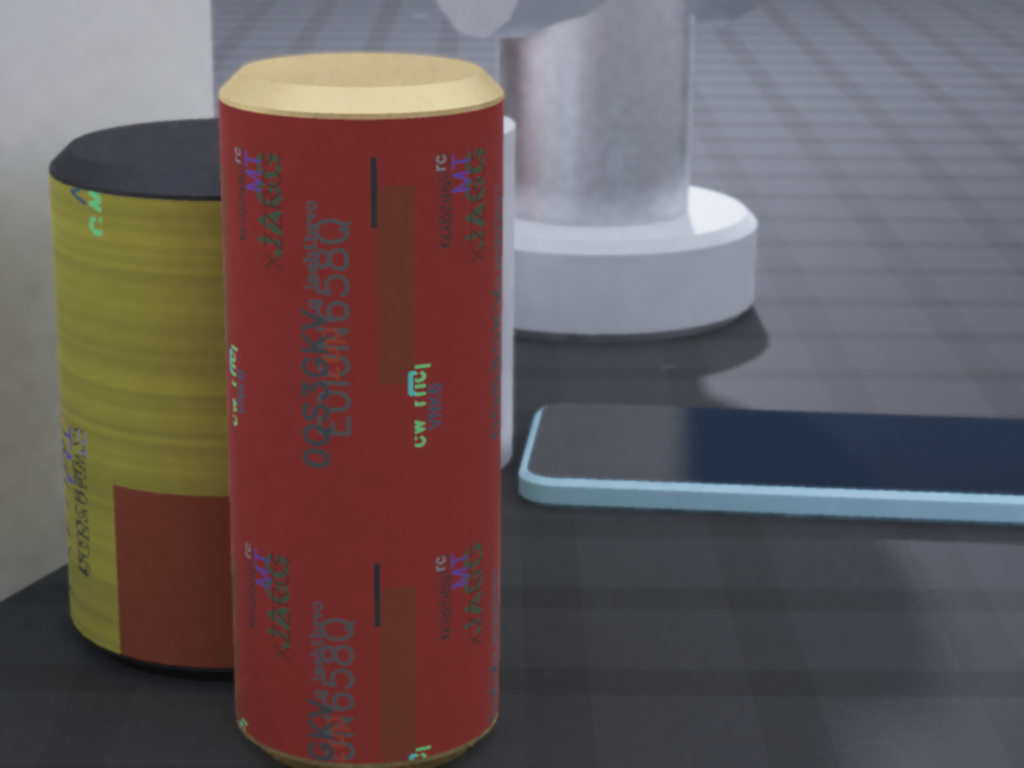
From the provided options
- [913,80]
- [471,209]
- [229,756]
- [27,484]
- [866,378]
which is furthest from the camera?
[913,80]

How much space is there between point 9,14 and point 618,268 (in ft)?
0.929

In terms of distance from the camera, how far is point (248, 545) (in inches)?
16.49

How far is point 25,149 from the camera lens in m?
0.498

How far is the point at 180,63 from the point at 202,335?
0.135 meters

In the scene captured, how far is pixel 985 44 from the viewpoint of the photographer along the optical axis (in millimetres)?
1485

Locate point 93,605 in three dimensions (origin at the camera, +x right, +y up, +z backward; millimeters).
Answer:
(-90, -48, -472)

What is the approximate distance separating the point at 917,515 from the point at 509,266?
0.419 feet

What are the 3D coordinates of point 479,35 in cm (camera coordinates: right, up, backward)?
(-1.1, 11.6, -73.4)

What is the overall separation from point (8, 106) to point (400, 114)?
0.140 meters

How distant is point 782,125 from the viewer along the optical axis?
45.68 inches

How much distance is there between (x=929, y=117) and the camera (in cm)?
119.0

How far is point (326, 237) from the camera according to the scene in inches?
15.40

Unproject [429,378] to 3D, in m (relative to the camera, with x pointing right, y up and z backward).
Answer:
(-0.015, 0.001, -0.402)

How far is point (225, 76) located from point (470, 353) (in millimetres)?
934

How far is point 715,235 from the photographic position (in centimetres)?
74.2

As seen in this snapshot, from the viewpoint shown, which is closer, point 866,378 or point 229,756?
point 229,756

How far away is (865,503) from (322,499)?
0.673 feet

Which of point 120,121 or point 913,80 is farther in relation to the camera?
point 913,80

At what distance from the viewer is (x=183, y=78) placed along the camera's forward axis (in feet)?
1.828

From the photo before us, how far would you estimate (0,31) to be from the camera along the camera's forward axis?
0.484 meters

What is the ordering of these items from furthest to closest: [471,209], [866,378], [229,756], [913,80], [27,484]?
[913,80] > [866,378] > [27,484] > [229,756] > [471,209]

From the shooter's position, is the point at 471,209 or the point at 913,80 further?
the point at 913,80
